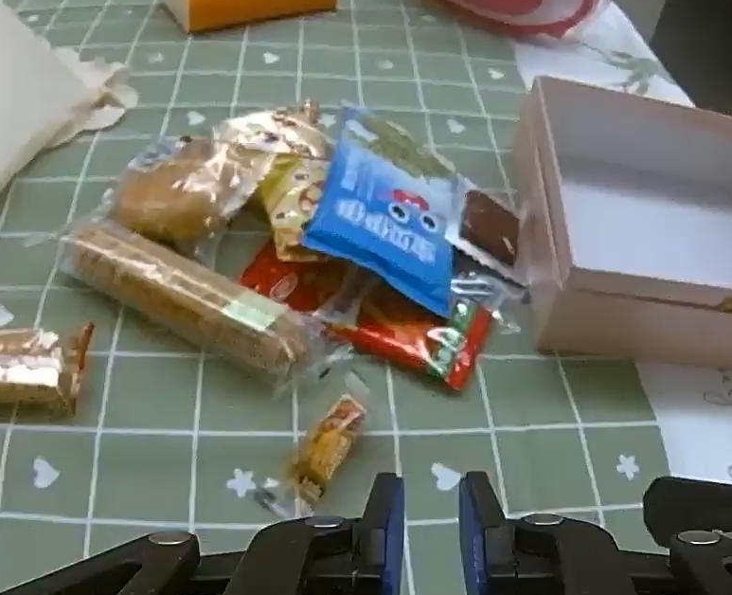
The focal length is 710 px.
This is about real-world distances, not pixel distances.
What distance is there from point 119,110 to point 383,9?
11.52 inches

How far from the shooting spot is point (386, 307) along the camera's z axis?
0.393 m

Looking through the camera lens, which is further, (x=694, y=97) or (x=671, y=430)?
(x=694, y=97)

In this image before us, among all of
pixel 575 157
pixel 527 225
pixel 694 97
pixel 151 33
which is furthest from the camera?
pixel 694 97

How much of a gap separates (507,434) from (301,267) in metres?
0.150

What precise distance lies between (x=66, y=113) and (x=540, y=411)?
0.386 meters

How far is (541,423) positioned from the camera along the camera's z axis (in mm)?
360

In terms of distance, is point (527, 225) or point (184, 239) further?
point (527, 225)

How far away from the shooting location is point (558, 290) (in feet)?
1.197

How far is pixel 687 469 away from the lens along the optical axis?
35.0 cm

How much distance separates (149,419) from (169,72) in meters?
0.327

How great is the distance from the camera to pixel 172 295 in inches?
14.19

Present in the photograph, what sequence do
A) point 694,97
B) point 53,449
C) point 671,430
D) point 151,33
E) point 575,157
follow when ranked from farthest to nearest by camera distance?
point 694,97, point 151,33, point 575,157, point 671,430, point 53,449

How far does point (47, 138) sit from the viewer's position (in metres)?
0.465

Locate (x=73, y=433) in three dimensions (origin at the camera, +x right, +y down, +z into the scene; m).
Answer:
(-0.147, 0.067, 0.330)

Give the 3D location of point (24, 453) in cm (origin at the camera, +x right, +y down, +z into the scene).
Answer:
(-17.2, 7.6, 31.9)

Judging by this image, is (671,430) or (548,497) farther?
(671,430)

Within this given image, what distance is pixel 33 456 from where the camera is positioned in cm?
31.8

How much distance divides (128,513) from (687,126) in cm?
45.7

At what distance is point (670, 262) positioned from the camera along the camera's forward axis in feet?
1.506

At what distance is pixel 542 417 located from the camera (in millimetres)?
363

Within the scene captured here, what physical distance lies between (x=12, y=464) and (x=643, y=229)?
1.409ft

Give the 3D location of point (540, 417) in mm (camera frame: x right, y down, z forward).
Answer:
(92, 63, 363)
